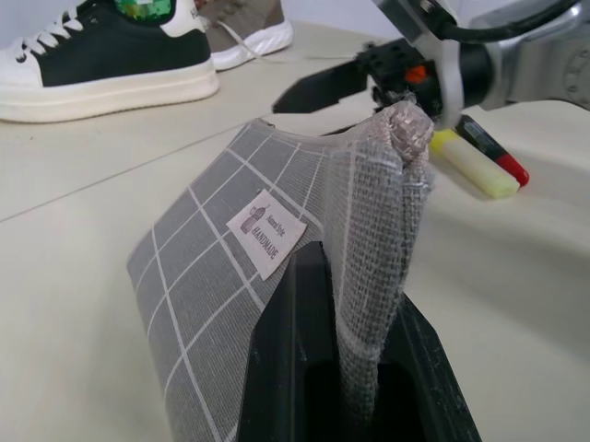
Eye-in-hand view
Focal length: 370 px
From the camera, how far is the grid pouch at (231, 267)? approximately 0.134 metres
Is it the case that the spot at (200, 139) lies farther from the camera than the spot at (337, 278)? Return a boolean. true
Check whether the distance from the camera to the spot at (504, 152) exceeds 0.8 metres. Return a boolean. false
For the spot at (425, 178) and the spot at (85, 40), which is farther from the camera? the spot at (85, 40)
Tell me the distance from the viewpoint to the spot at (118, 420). approximately 0.144 metres
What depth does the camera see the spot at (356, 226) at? approximately 0.062 metres
